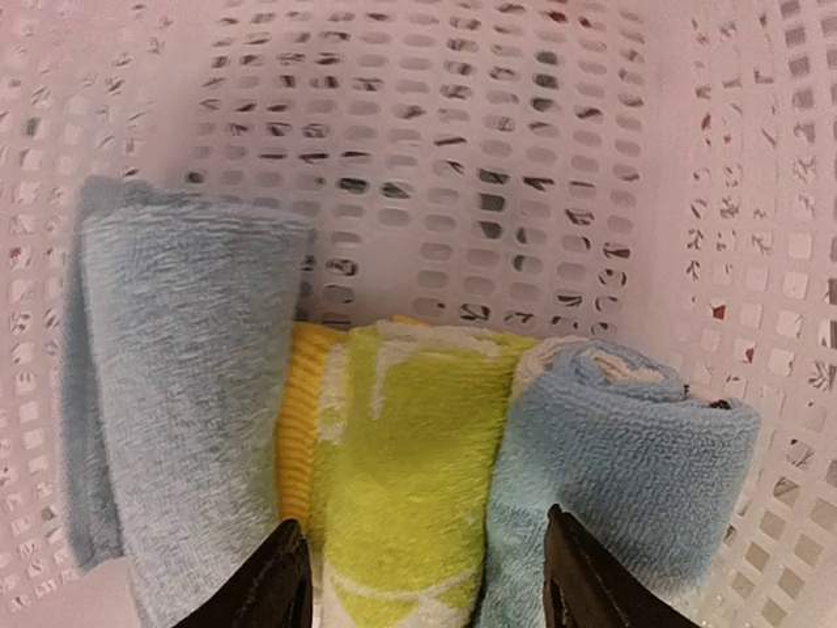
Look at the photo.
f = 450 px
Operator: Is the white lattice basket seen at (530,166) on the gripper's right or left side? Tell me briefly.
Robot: right
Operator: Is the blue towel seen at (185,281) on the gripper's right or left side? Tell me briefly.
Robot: left
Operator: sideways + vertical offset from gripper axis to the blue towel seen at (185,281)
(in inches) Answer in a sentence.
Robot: It's 2.2 inches left and 2.1 inches up in the gripper's frame.
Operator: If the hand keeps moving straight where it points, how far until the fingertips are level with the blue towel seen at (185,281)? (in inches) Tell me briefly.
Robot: The blue towel seen at (185,281): 1.0 inches.
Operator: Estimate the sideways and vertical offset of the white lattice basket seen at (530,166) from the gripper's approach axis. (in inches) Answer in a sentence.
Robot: It's 1.4 inches right and 2.8 inches up.
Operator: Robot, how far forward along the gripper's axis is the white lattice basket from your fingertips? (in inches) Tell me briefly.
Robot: The white lattice basket: 3.5 inches.
